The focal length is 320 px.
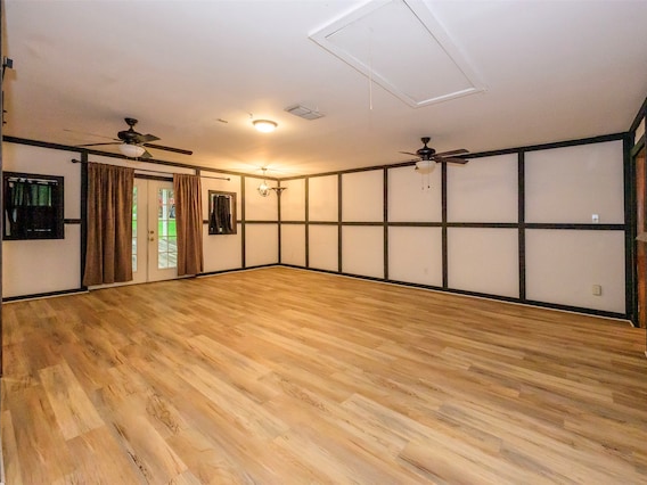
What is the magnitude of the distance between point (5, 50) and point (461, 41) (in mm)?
3330

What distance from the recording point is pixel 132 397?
238cm

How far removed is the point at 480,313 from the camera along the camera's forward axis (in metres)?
4.48

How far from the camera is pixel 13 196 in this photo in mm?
5060

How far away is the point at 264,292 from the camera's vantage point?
5.92m

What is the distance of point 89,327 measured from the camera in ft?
13.0

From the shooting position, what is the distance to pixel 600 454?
1.72m

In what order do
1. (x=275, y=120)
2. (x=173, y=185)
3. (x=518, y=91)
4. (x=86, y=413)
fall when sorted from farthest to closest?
(x=173, y=185) → (x=275, y=120) → (x=518, y=91) → (x=86, y=413)

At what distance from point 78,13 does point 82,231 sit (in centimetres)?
481

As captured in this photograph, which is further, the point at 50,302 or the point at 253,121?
the point at 50,302

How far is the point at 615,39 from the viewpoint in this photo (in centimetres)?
208

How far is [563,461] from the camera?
66.1 inches

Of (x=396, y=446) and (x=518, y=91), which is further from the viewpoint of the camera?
(x=518, y=91)

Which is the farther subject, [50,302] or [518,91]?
[50,302]

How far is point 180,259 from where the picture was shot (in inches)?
274

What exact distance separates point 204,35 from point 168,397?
2581 mm

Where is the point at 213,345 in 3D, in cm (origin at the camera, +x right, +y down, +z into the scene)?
(-114, 108, 335)

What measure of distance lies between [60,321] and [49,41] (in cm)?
337

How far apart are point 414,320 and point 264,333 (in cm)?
195

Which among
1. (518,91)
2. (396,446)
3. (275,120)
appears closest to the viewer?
(396,446)

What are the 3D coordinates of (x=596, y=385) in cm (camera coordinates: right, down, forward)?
(219, 115, 244)

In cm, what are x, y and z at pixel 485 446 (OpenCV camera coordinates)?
(95, 120, 181)

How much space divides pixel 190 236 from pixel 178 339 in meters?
4.03
